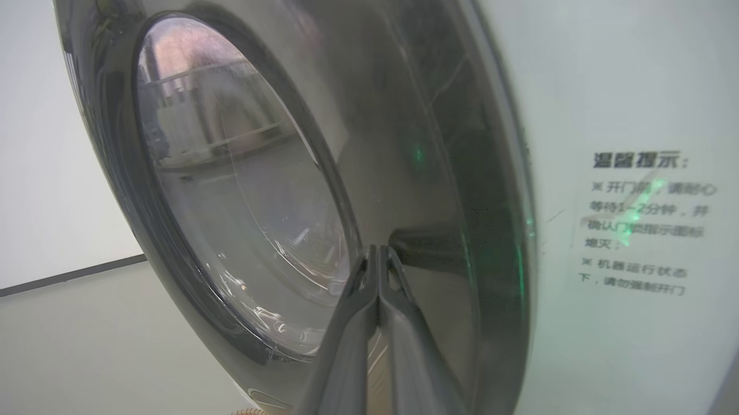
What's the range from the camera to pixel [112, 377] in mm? Seen from the camera, pixel [112, 377] lies at a depth of 648 mm.
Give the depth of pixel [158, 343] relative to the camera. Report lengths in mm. Pixel [158, 343] is at a depth of 722 mm.
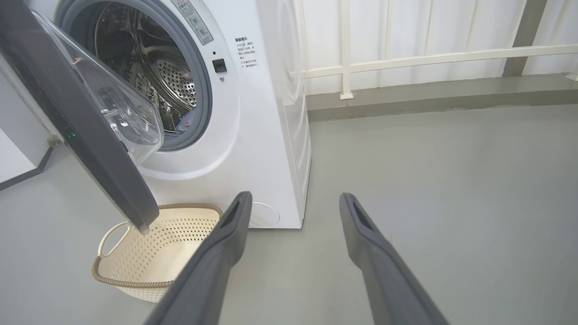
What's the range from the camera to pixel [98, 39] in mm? Seen from the camera, pixel [98, 39] lies at a depth of 473 mm.
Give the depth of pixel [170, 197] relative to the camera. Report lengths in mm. Pixel [170, 197] is at a depth of 595 mm.
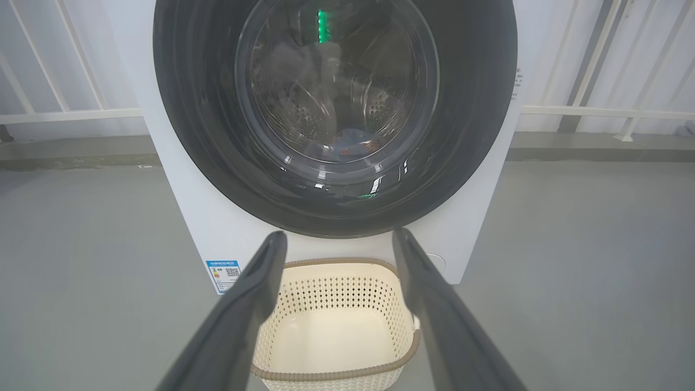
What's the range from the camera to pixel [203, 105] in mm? Seen from the camera, pixel [203, 105] lies at a depth of 359 mm.
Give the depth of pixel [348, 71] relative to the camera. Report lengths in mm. Pixel [348, 71] is at a depth of 393 mm.
